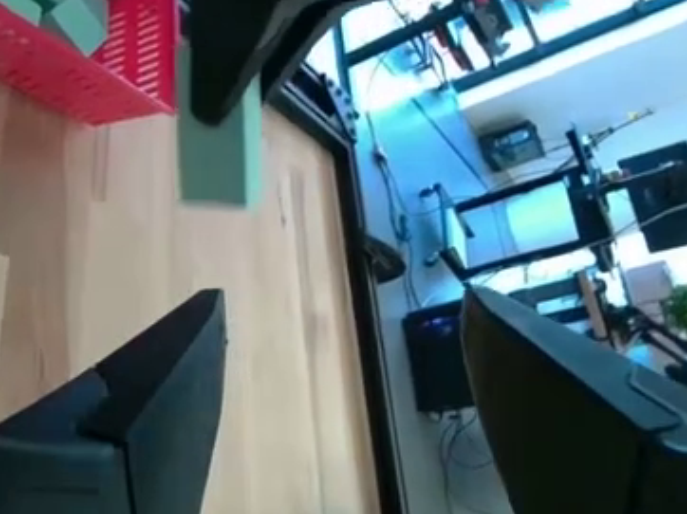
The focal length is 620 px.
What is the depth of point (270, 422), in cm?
42.8
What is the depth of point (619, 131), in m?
4.582
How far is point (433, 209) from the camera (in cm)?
413.6
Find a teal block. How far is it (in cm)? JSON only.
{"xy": [76, 19], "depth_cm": 33.2}
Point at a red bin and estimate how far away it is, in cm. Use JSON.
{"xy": [111, 86], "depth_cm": 31.7}
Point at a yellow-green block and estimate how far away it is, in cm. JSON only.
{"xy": [219, 148], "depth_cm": 22.0}
